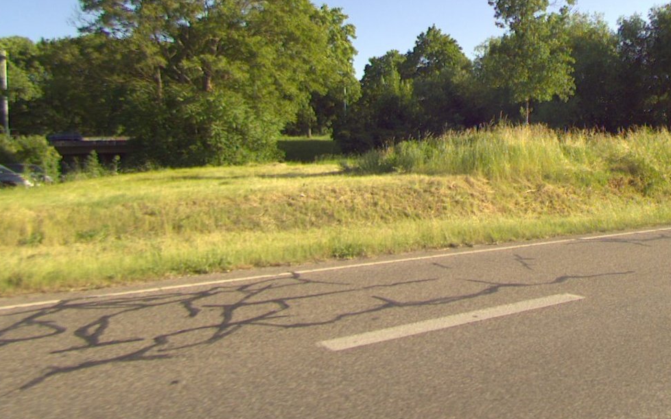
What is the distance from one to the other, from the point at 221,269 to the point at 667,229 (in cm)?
887

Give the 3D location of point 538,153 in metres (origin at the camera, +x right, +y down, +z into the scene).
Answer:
(6.36, -1.67, 20.61)

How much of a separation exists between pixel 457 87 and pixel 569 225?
171ft

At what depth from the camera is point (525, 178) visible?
62.1 feet

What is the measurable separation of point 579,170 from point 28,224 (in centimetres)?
1482

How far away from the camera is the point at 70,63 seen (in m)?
41.3

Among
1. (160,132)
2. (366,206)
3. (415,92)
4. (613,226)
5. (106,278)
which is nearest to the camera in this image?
(106,278)

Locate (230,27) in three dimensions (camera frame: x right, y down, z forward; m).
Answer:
(-6.15, -10.51, 41.77)

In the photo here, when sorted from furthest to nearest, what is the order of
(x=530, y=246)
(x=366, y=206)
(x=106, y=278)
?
(x=366, y=206)
(x=530, y=246)
(x=106, y=278)

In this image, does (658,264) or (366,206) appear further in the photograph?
(366,206)

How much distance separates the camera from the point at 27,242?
1200 centimetres

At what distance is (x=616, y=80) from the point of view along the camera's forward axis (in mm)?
45278

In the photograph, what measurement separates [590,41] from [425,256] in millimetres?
41634

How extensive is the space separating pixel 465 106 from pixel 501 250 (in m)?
55.7

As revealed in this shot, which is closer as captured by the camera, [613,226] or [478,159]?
[613,226]

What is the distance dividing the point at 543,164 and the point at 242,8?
3044cm

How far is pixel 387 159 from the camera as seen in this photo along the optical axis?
22.4m

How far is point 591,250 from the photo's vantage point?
33.1ft

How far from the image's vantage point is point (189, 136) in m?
38.1

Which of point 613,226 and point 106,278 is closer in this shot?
point 106,278

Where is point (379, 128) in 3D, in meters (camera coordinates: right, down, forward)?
(3.98, -6.92, 60.64)

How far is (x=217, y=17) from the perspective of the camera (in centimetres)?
3993

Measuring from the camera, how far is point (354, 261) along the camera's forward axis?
32.0 feet
